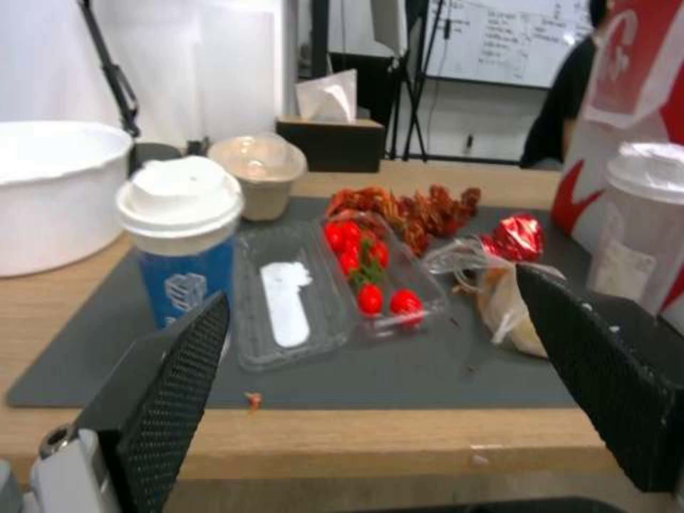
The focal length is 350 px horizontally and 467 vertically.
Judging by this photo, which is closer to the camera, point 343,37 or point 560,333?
point 560,333

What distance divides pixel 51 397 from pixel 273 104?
61.6cm

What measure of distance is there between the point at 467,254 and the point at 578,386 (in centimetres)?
30.6

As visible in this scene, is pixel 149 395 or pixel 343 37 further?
pixel 343 37

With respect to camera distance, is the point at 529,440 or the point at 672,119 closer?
the point at 529,440

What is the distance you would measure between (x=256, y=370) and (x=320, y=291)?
11.1 centimetres

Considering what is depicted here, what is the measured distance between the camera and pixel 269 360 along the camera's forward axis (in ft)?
1.015

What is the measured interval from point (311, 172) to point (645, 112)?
549 mm

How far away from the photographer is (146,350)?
8.5 centimetres

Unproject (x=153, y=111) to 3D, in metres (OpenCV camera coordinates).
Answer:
(-0.433, -0.257, 0.798)

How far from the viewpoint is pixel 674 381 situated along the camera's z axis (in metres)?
0.066

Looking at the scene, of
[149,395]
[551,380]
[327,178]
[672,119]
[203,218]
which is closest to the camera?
[149,395]

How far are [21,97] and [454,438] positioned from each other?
1009 mm

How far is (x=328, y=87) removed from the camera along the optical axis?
0.726 m

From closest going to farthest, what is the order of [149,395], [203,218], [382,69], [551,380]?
[149,395] < [203,218] < [551,380] < [382,69]

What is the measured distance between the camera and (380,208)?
0.556 meters

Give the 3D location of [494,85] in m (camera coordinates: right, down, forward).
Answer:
(1.180, -1.003, 2.652)

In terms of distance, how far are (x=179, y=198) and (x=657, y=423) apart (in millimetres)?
249

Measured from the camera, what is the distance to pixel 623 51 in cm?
46.4

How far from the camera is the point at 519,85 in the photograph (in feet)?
8.710

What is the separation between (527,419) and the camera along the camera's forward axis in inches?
11.38

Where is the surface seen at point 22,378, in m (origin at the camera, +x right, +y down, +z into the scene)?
(-0.263, 0.074, 0.285)

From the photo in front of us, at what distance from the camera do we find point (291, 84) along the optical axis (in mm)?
888
